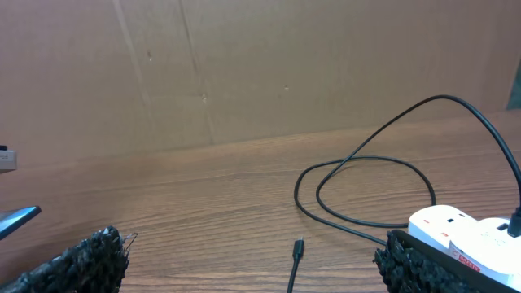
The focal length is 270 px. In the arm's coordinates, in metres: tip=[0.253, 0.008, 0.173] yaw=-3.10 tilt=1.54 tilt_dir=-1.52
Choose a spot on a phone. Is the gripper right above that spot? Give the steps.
Phone: pixel (15, 218)
Where the gripper would land: below the picture
Offset right in the picture ≈ -0.295 m
Offset up in the picture ≈ 0.158 m
Picture right, in the arm's axes = (cos(yaw), sin(yaw)) = (cos(-3.10), sin(-3.10)) = (-0.999, -0.042)
Picture up, in the arm's axes = (-sin(yaw), cos(yaw)) = (0.042, -0.999)
Move = offset right × picture right + offset up × picture up = -0.295 × (-0.999, -0.042) + 0.158 × (0.042, -0.999) = (0.301, -0.145) m
Goal = tip + move = (0.253, 0.008) + (0.301, -0.145) = (0.554, -0.137) m
Length of the move = √(0.301² + (-0.145)²) = 0.334 m
Lined up (within 0.02 m)? 0.334 ≥ 0.02, so no
